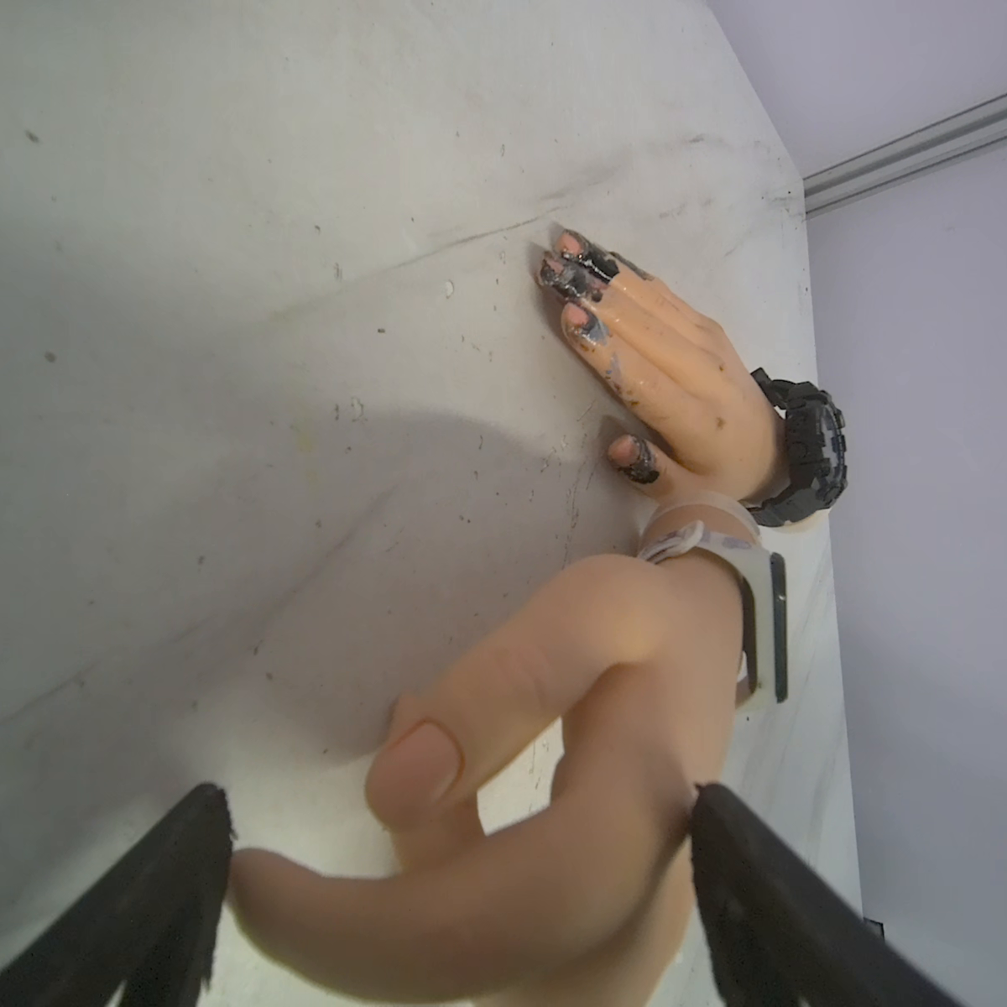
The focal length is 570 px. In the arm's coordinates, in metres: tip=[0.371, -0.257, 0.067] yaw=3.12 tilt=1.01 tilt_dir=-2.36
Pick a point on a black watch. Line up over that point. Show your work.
Black watch: pixel (808, 453)
Spot straight below the gripper: (468, 816)
Offset right in the picture ≈ 0.233 m
Offset up in the picture ≈ 0.101 m
Picture right, in the arm's axes = (cos(yaw), sin(yaw)) = (cos(3.12), sin(3.12)) = (-1.000, 0.022)
Picture up, in the arm's axes = (-sin(yaw), cos(yaw)) = (-0.022, -1.000)
Move = offset right * picture right + offset up * picture up = 0.233 * (-1.000, 0.022) + 0.101 * (-0.022, -1.000) = (-0.235, -0.096) m
Target = tip + move = (0.371, -0.257) + (-0.235, -0.096) = (0.136, -0.353) m
Length of the move = sqrt((-0.235)^2 + (-0.096)^2) = 0.254 m
Lined up already (within 0.02 m)? 0.254 >= 0.02, so no
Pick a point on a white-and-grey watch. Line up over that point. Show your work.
White-and-grey watch: pixel (764, 628)
Spot straight below the gripper: (468, 816)
Offset right in the picture ≈ 0.111 m
Offset up in the picture ≈ 0.026 m
Picture right, in the arm's axes = (cos(yaw), sin(yaw)) = (cos(3.12), sin(3.12)) = (-1.000, 0.022)
Picture up, in the arm's axes = (-sin(yaw), cos(yaw)) = (-0.022, -1.000)
Move = offset right * picture right + offset up * picture up = 0.111 * (-1.000, 0.022) + 0.026 * (-0.022, -1.000) = (-0.112, -0.024) m
Target = tip + move = (0.371, -0.257) + (-0.112, -0.024) = (0.259, -0.281) m
Length of the move = sqrt((-0.112)^2 + (-0.024)^2) = 0.115 m
Lined up already (within 0.02 m)? 0.115 >= 0.02, so no
